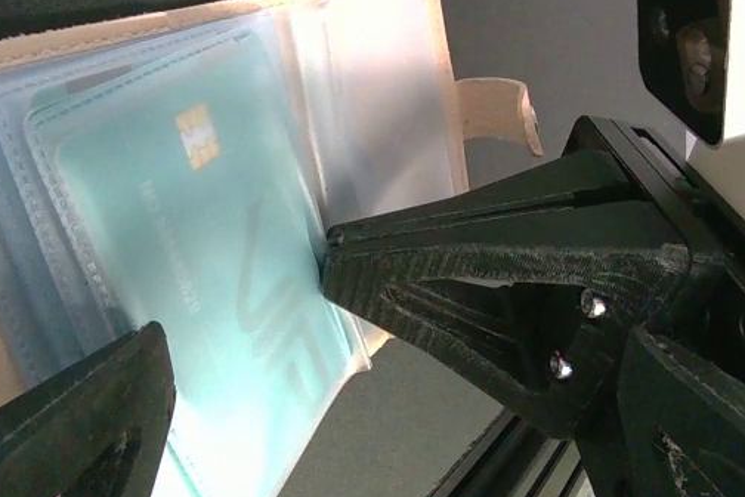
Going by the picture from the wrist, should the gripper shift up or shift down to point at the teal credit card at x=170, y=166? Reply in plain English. In the camera picture, the jaws need to travel toward the teal credit card at x=170, y=166 by going up.
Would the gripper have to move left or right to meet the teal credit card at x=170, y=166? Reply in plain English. For alignment with the teal credit card at x=170, y=166, the direction of travel is left.
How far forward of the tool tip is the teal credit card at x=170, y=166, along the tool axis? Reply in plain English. Ignoring sideways offset, the teal credit card at x=170, y=166 is ahead of the fingertips along the approach axis by 1.0 inches.
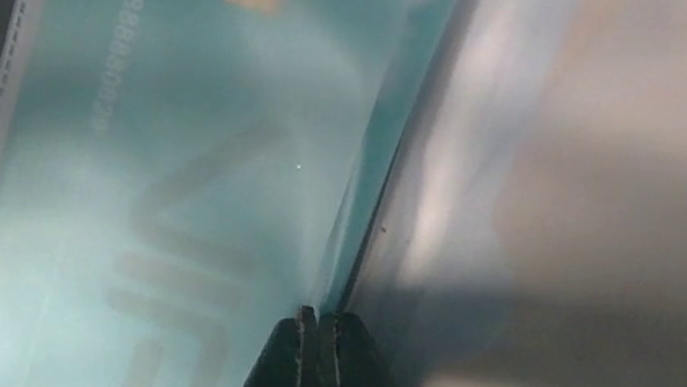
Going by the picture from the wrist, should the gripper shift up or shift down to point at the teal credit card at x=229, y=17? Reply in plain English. In the camera picture, the jaws need to travel toward the teal credit card at x=229, y=17 by going up.
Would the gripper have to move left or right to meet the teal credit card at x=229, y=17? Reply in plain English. For alignment with the teal credit card at x=229, y=17, the direction of travel is left.
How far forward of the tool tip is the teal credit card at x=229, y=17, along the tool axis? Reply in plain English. Ignoring sideways offset, the teal credit card at x=229, y=17 is ahead of the fingertips along the approach axis by 0.6 inches.
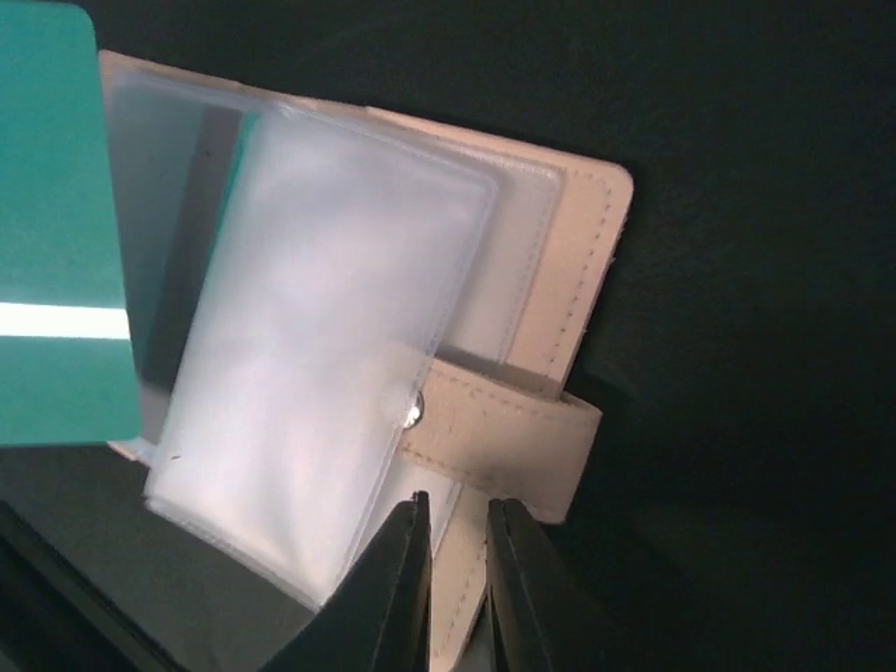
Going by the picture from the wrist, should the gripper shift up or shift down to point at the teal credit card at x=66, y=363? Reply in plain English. In the camera picture, the jaws need to travel toward the teal credit card at x=66, y=363 by going up.
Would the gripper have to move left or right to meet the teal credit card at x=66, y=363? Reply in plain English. For alignment with the teal credit card at x=66, y=363, the direction of travel is left.
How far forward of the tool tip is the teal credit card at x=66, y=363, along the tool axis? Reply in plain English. Ignoring sideways offset, the teal credit card at x=66, y=363 is ahead of the fingertips along the approach axis by 0.9 inches.
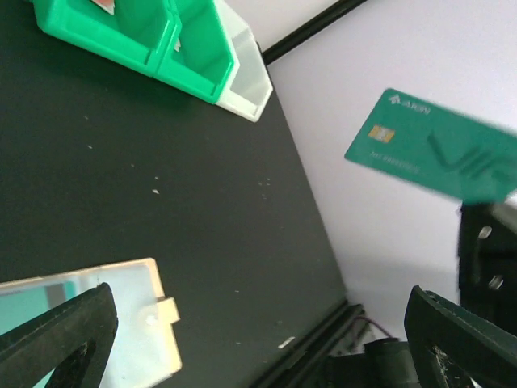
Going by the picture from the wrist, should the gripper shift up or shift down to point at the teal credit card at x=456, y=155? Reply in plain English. In the camera picture, the jaws need to travel toward the teal credit card at x=456, y=155 by going up.
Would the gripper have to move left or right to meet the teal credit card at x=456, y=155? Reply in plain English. For alignment with the teal credit card at x=456, y=155, the direction of travel is right.
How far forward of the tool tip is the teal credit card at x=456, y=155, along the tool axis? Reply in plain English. Ignoring sideways offset, the teal credit card at x=456, y=155 is ahead of the fingertips along the approach axis by 3.1 inches.
